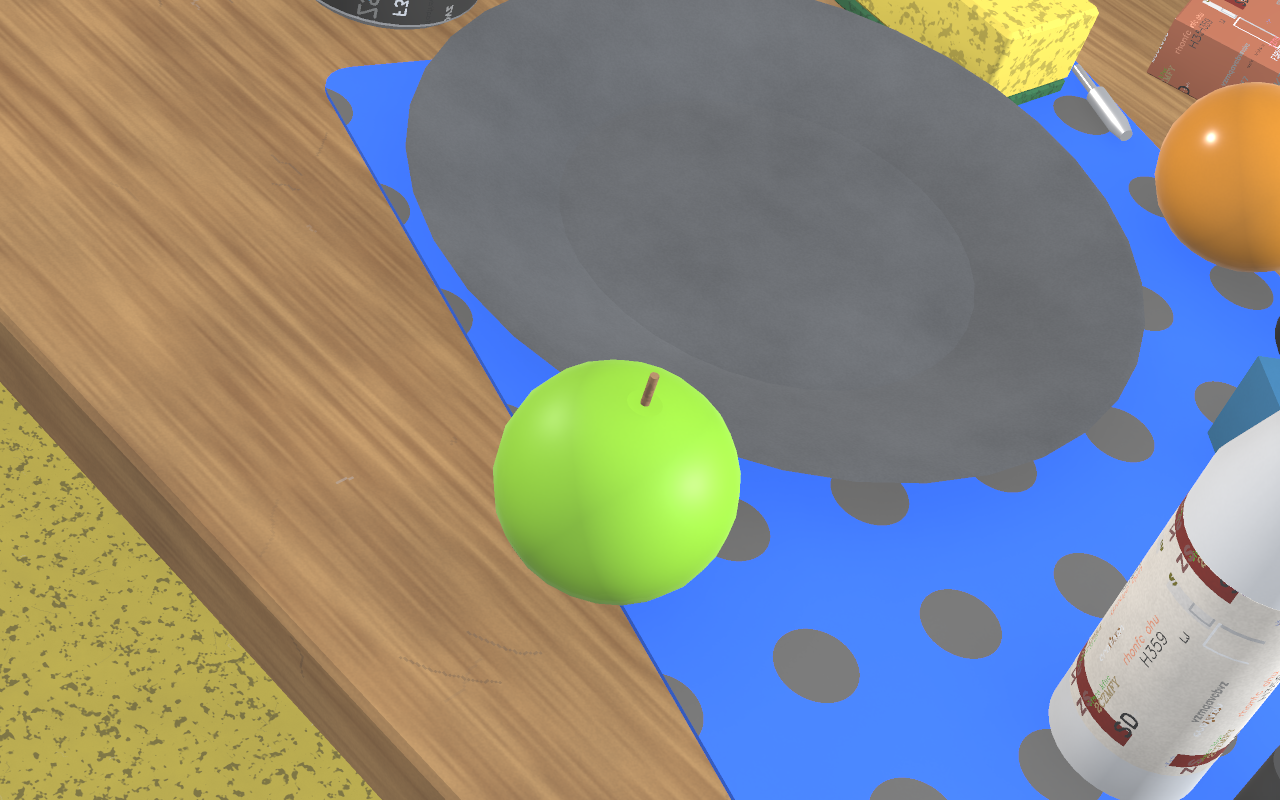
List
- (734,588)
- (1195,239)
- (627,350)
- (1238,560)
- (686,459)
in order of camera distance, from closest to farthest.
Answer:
1. (1238,560)
2. (686,459)
3. (734,588)
4. (627,350)
5. (1195,239)

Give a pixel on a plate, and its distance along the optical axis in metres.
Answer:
(781, 228), 0.647 metres

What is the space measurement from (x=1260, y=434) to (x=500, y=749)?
0.664 ft

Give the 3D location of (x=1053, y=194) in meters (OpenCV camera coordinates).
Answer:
(0.149, -0.074, 0.680)

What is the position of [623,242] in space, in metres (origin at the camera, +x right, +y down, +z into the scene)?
(-0.005, -0.052, 0.621)

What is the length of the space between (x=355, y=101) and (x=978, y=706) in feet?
0.96

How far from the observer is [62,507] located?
4.869 ft

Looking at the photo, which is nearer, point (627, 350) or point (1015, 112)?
point (627, 350)

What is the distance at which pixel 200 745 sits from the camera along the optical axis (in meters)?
1.37

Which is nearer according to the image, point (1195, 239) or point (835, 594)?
point (835, 594)

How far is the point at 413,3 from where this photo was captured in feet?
2.20

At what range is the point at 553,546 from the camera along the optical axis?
0.48m

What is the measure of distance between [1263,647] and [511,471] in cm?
19.3

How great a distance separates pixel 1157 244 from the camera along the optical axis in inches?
27.75

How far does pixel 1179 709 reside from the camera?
485 mm

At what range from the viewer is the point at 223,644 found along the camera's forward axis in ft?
4.70

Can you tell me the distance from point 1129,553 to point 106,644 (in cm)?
99.9

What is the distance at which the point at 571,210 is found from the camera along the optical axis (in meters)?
0.63
